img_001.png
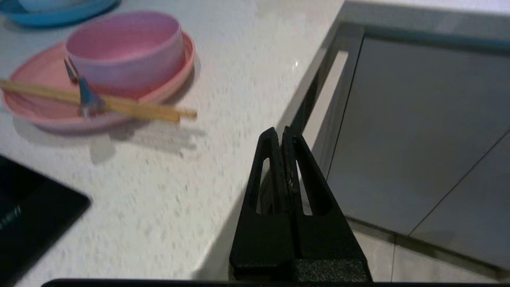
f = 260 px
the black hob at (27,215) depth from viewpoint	171 millimeters
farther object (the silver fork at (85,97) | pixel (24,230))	the silver fork at (85,97)
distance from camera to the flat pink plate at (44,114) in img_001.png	211 millimeters
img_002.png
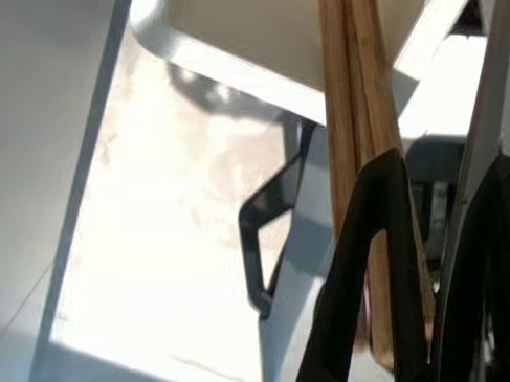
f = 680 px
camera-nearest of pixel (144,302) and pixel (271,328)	pixel (271,328)
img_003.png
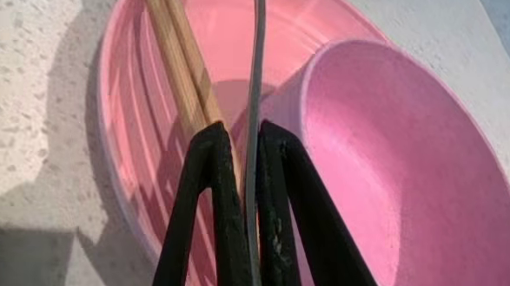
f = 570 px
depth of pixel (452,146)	255 millimeters
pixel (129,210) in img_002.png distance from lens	1089 millimeters
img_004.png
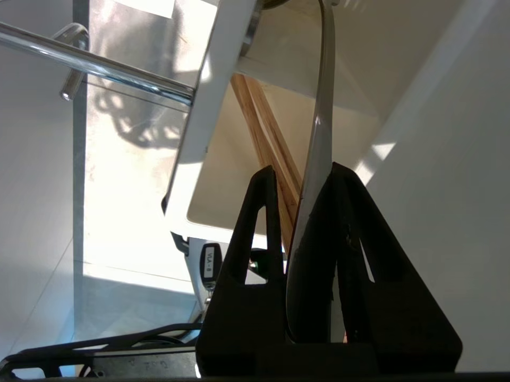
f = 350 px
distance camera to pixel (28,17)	464 millimeters
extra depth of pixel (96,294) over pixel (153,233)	188 millimeters
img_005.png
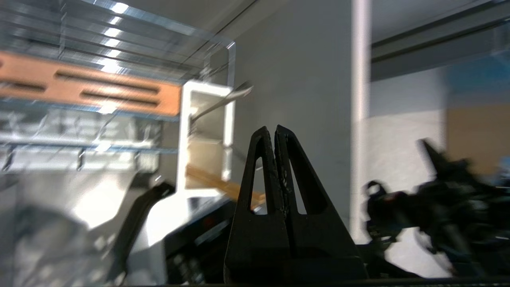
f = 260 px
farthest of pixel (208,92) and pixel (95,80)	pixel (208,92)
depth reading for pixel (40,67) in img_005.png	286 millimeters
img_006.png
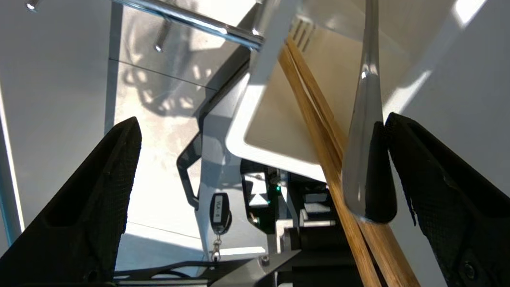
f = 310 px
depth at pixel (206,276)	378 millimeters
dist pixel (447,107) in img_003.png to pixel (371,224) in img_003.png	60 millimeters
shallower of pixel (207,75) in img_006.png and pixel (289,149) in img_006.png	pixel (289,149) in img_006.png
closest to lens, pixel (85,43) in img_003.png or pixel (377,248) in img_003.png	pixel (85,43) in img_003.png
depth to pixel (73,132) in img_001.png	222 millimeters
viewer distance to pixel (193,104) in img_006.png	857 millimeters
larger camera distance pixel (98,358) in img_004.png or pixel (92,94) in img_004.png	pixel (92,94) in img_004.png
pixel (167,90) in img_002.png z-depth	941 millimeters
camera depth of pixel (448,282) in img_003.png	235 millimeters
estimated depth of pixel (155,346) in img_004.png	381 millimeters
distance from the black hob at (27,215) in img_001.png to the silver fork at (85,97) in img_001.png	91 millimeters
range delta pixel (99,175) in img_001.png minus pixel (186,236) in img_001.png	35 millimeters
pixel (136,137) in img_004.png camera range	850 millimeters
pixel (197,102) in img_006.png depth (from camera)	855 millimeters
